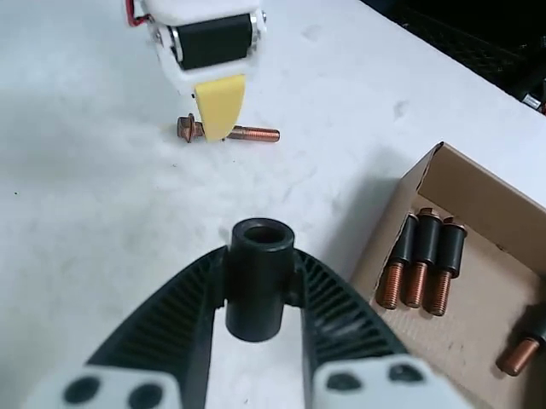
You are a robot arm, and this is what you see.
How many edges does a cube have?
Twelve edges
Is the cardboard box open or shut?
The cardboard box is open at the top.
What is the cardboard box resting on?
The cardboard box is resting on a white surface.
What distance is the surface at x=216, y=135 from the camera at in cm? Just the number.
20.6
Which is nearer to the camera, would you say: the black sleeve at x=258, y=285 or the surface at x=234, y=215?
black sleeve at x=258, y=285
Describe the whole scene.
A gripper with black fingers holds a black cylinder above a white work surface. To the right is a cardboard box containing copper-coloured bolts with black sleeves on them. Near the top, a white and black device with a yellow tip is over another copper-coloured bolt.
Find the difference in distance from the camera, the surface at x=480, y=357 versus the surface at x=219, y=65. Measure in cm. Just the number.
7.6
